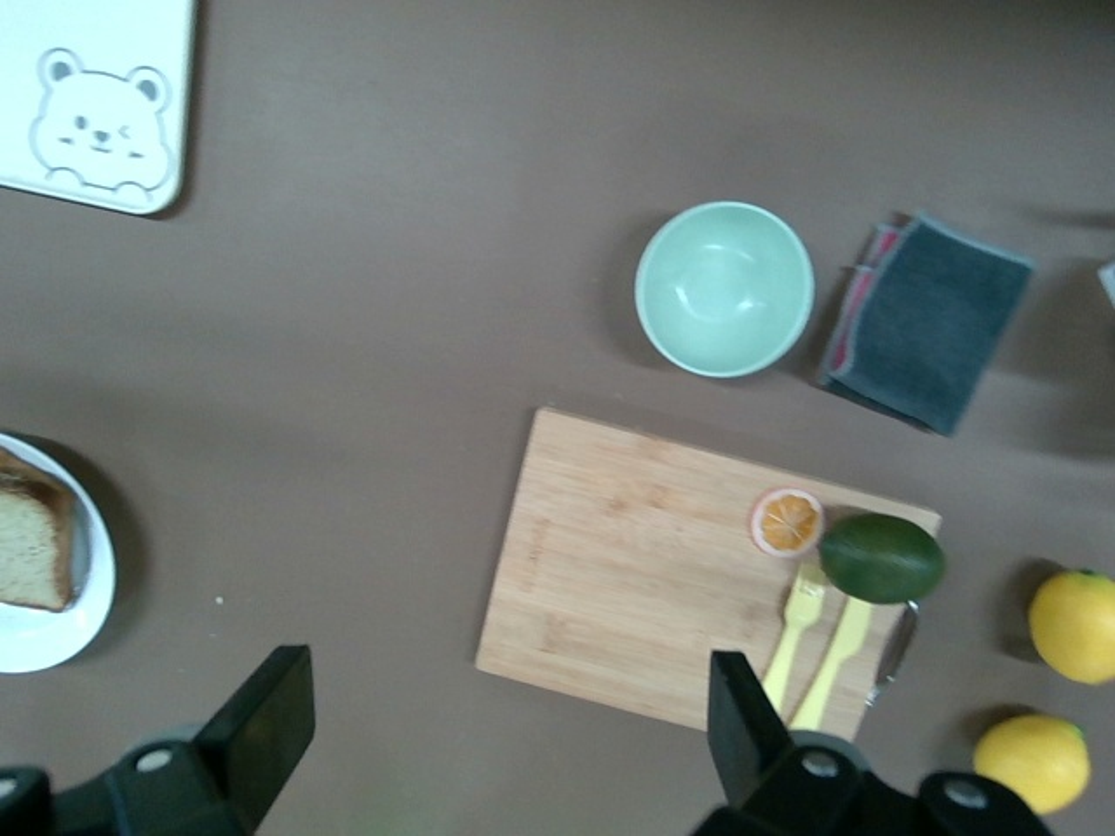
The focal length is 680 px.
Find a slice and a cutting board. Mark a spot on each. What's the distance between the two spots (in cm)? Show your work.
Slice: pixel (788, 518), depth ≈ 52.9 cm
Cutting board: pixel (633, 573), depth ≈ 55.3 cm
Difference in the image plane ≈ 12.9 cm
Depth difference = 55.3 − 52.9 = 2.4 cm
Distance = √(difference in the image plane² + depth difference²) = √(12.9² + 2.4²) = 13.1 cm
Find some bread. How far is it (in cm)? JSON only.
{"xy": [37, 504], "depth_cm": 53.2}
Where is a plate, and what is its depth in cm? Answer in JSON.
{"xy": [40, 640], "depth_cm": 60.1}
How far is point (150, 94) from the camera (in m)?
0.519
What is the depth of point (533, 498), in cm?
54.8
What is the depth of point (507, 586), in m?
0.565
